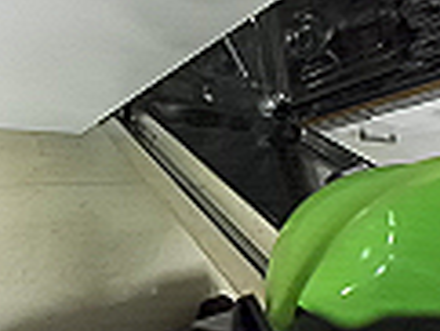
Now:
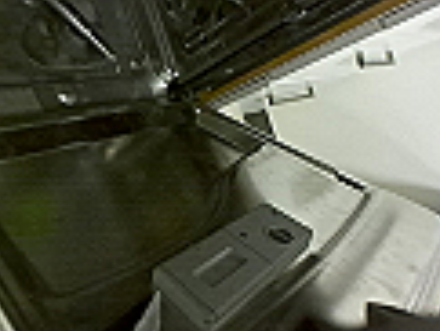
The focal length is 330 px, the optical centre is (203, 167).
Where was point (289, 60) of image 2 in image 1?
[393, 100]
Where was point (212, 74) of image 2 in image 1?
[318, 104]
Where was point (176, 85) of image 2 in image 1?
[284, 108]
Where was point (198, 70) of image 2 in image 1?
[306, 99]
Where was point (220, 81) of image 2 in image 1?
[324, 110]
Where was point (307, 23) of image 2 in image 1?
[417, 74]
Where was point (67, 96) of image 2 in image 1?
[209, 96]
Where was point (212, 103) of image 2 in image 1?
[313, 126]
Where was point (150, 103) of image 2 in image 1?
[264, 116]
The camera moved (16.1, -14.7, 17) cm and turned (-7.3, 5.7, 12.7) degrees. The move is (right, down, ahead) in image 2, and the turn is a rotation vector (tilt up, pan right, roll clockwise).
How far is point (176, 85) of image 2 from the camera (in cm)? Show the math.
In image 1: (284, 108)
Lens distortion: small
With the camera's turn undone = (284, 108) rotated by (7.3, -5.7, -12.7) degrees = (233, 52)
Shift in x = 233 - 176 = 57 px
Pixels from centre = 233 - 203 = 30 px
Depth = (focal length · move right - pixels from centre · move ahead) / shift = (330 · 16.1 - 30 · 17) / 57 = (5313 - 510) / 57 = 4803 / 57 = 84.3 cm
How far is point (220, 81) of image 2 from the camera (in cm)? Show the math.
In image 1: (324, 110)
Lens distortion: small
With the camera's turn undone = (324, 110) rotated by (7.3, -5.7, -12.7) degrees = (272, 46)
Shift in x = 272 - 220 = 52 px
Pixels from centre = 272 - 203 = 69 px
Depth = (focal length · move right - pixels from centre · move ahead) / shift = (330 · 16.1 - 69 · 17) / 52 = (5313 - 1173) / 52 = 4140 / 52 = 79.6 cm
